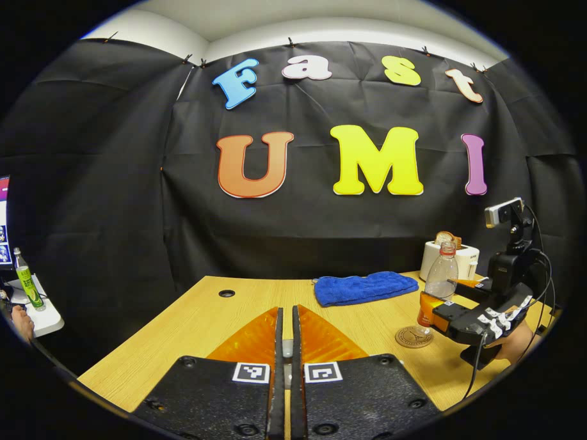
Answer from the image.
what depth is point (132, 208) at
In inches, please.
around 23.6 in

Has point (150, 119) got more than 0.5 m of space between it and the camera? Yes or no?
yes

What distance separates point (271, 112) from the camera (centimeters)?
around 75.7 cm

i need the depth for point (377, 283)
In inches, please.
around 23.4 in

